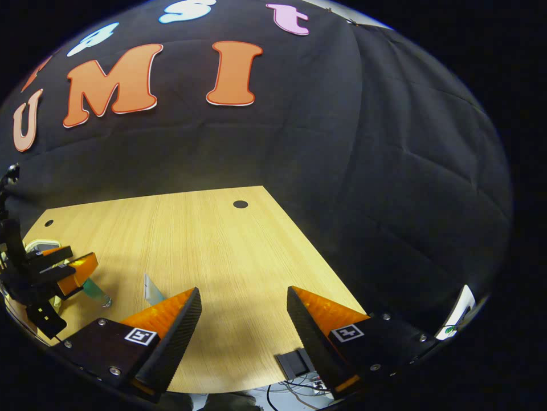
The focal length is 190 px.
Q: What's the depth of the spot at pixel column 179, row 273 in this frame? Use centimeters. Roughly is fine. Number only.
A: 34
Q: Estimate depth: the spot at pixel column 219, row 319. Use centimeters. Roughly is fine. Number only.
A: 26
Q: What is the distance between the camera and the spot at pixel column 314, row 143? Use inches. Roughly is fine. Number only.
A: 30
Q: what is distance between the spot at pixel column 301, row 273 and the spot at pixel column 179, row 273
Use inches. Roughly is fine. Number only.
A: 11
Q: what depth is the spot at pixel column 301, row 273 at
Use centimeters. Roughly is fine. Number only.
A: 41
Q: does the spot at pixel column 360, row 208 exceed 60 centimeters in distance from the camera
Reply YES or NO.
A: YES
